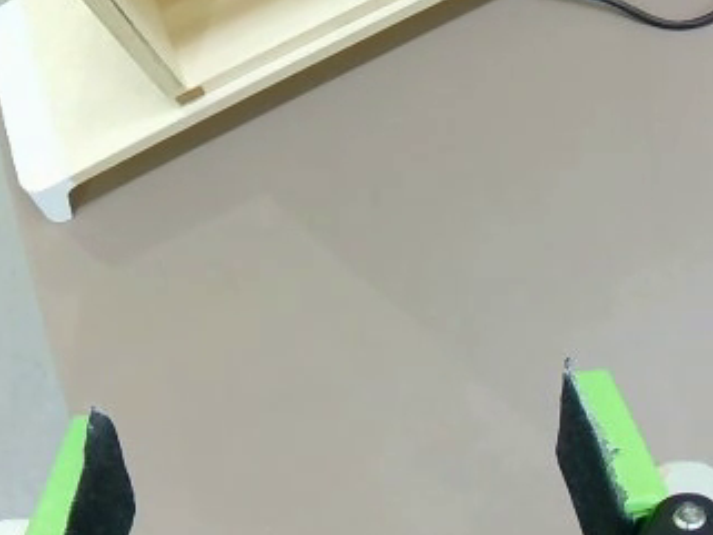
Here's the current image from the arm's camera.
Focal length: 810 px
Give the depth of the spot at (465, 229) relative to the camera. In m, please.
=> about 0.570 m
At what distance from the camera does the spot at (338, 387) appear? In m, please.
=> about 0.557 m
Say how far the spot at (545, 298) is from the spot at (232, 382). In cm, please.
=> about 22.8 cm
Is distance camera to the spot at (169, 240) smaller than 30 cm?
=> no
